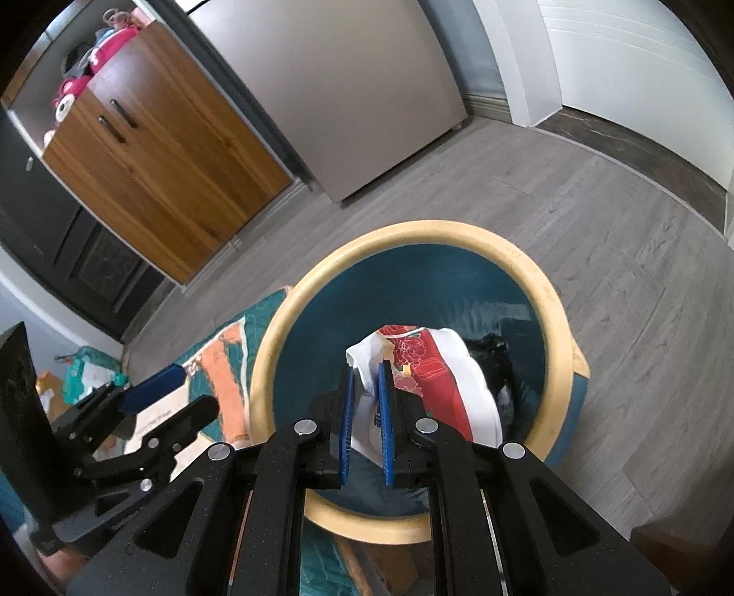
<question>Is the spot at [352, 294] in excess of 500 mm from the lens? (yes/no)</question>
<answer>No.</answer>
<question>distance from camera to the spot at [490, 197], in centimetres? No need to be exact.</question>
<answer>Approx. 58 cm.</answer>
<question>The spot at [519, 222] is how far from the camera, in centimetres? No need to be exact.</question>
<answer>Approx. 51 cm.</answer>
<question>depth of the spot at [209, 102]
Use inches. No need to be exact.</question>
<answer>Approx. 24 in.</answer>
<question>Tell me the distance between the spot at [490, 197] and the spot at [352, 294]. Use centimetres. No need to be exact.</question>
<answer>Approx. 48 cm.</answer>
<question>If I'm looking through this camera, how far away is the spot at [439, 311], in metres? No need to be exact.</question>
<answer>Approx. 0.32 m.</answer>
